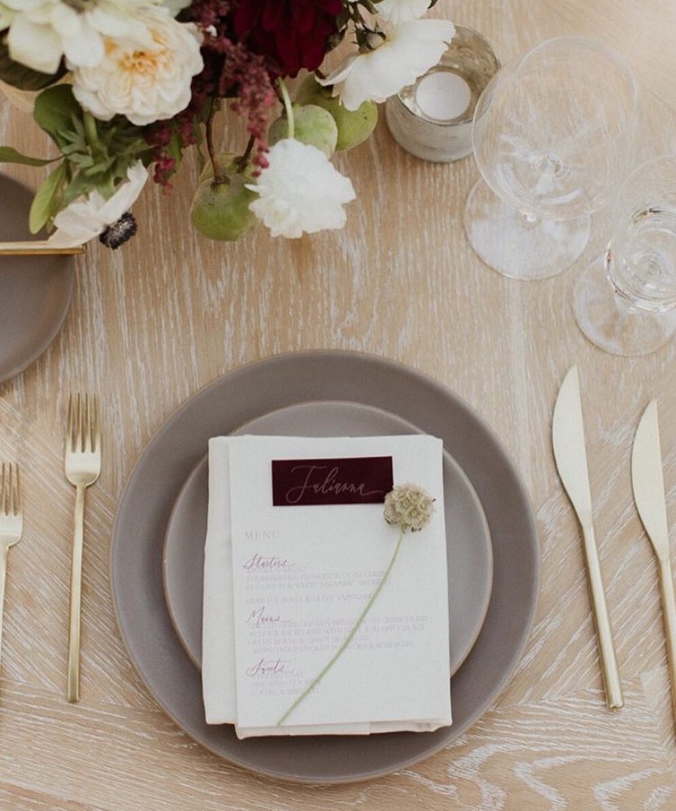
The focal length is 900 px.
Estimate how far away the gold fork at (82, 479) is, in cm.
74.7
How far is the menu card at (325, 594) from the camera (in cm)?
68.4
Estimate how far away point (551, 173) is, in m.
0.746
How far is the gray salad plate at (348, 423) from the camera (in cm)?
70.9
